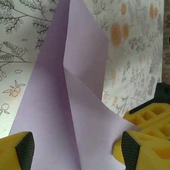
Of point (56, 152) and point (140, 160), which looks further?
point (56, 152)

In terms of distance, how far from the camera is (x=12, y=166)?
0.209 ft

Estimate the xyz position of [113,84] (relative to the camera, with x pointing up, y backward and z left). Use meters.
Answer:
(0.002, -0.265, -0.049)

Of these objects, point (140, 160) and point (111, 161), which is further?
point (111, 161)

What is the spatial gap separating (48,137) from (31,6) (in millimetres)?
126

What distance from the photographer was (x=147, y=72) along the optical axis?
419mm

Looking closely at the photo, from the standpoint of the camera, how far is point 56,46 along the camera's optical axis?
15.3cm

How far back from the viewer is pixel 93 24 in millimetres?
202

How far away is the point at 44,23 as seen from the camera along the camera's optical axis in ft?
0.456

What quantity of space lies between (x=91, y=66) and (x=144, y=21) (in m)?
0.239

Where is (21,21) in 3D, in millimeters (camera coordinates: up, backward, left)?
(53, -121, 52)

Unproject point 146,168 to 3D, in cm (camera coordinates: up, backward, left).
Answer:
(-3.5, -6.6, -2.6)

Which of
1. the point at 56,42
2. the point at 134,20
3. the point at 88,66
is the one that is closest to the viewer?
the point at 56,42

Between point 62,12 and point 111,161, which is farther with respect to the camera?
point 62,12

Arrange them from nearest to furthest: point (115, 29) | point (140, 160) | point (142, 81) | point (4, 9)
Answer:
point (140, 160) < point (4, 9) < point (115, 29) < point (142, 81)

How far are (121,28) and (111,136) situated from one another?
20.8 cm

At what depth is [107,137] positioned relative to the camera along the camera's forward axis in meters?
0.124

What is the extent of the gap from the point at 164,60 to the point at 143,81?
297 millimetres

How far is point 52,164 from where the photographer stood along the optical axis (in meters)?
0.158

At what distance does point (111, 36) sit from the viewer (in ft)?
0.801

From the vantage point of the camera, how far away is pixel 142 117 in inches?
5.63

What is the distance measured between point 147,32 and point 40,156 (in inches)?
14.69

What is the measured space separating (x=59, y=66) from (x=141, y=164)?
0.386ft
